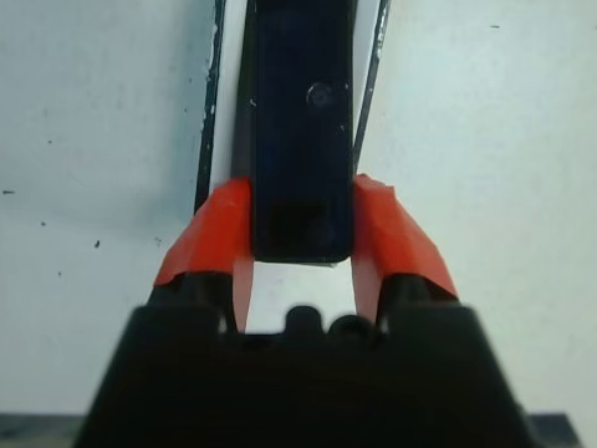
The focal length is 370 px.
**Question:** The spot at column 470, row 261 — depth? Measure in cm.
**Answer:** The spot at column 470, row 261 sits about 16.4 cm away.

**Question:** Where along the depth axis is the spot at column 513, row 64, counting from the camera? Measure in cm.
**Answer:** 14.2 cm.

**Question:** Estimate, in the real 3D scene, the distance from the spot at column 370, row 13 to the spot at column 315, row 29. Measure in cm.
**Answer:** About 1.7 cm, straight-line.

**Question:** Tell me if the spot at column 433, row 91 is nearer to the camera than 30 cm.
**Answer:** yes

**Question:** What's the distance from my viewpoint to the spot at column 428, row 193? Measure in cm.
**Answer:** Close to 15.1 cm.

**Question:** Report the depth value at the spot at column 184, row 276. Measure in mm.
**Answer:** Depth: 76 mm.

